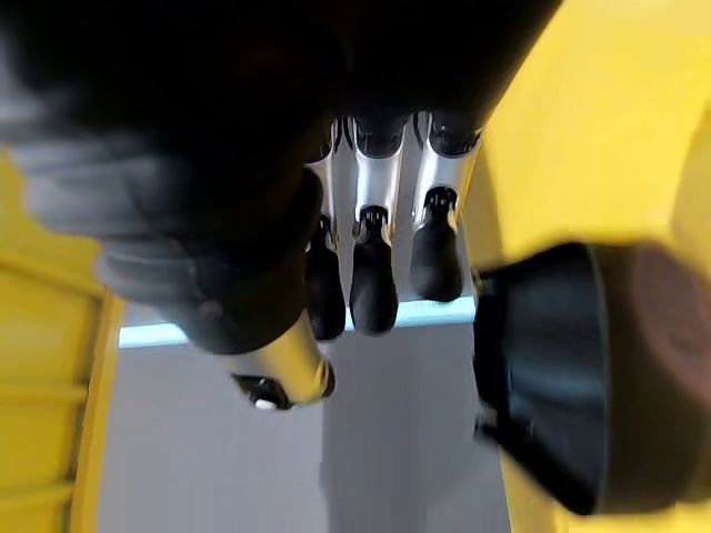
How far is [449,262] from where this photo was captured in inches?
4.77

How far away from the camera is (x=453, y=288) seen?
0.122m

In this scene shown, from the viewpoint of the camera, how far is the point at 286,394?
93 millimetres

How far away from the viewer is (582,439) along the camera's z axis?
0.118m

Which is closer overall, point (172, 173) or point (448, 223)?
point (172, 173)

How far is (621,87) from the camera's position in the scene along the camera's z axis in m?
0.158

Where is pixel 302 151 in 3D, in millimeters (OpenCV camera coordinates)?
(-8, -23, 60)

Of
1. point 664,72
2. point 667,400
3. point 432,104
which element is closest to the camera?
point 432,104

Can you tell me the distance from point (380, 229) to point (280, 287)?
0.252ft

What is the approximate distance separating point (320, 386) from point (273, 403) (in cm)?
1.6

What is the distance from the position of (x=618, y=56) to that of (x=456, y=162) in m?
0.111

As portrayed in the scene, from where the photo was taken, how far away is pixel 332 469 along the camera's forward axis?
77.8cm

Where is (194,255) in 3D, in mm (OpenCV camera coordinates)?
(-27, -4, 60)

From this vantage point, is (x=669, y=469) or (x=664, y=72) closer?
(x=669, y=469)

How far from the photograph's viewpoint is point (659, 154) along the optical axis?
145 mm

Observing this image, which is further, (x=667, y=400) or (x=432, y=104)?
(x=667, y=400)

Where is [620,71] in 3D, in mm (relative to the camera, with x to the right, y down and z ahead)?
(132, -99, 158)

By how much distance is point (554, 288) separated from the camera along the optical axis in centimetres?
13.1

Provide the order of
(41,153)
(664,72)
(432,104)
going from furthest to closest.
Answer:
(664,72), (432,104), (41,153)

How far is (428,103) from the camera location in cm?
8.4

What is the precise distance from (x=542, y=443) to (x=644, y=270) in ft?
0.247

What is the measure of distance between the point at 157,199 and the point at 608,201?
20.1cm
